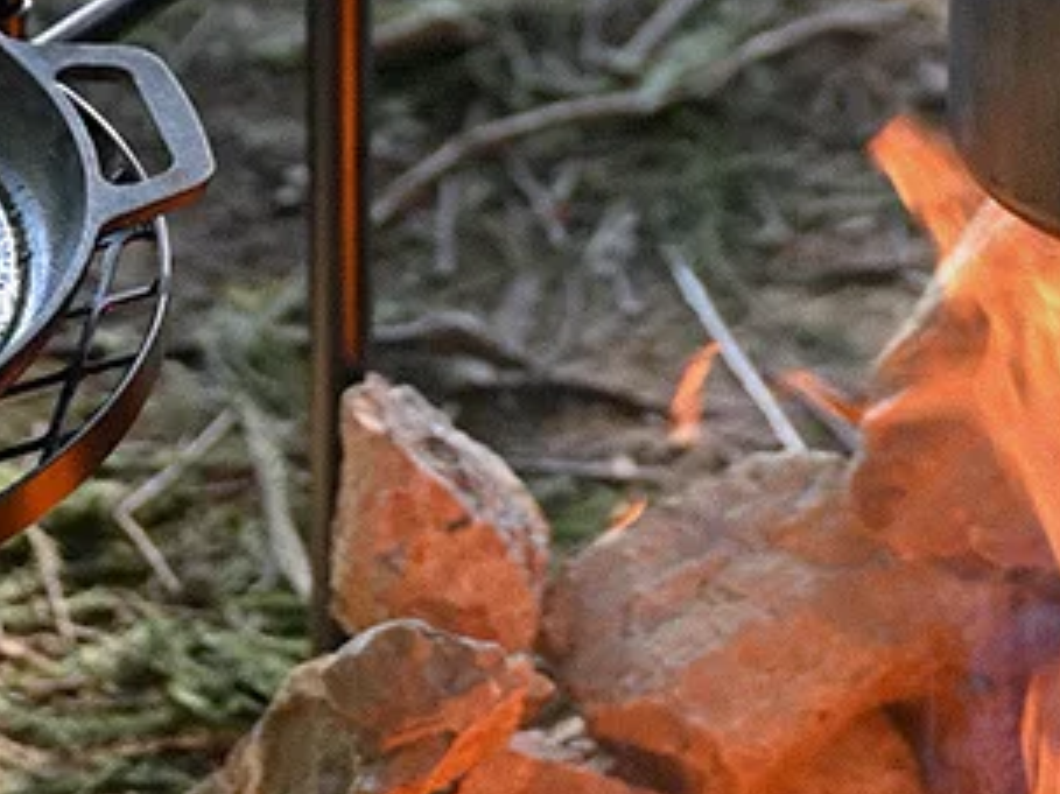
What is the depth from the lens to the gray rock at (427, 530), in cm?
307.8
